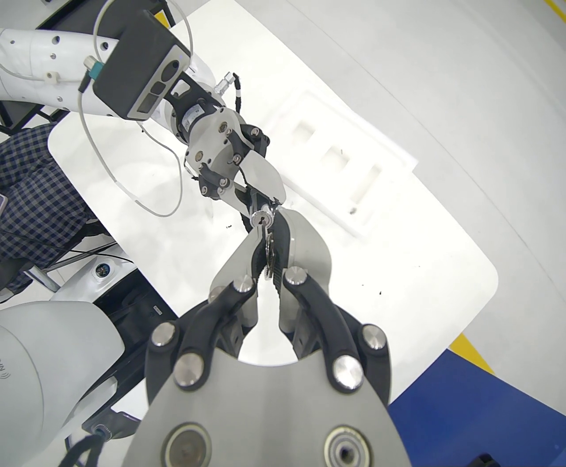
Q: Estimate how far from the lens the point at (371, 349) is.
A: About 68 millimeters from the camera.
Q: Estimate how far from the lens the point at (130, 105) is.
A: About 148 millimeters from the camera.
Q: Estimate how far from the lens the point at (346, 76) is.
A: About 1170 millimeters from the camera.
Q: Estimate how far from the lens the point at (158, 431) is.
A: About 46 millimeters from the camera.
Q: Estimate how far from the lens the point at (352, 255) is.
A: About 467 millimeters from the camera.
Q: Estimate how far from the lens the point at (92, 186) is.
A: About 462 millimeters from the camera.
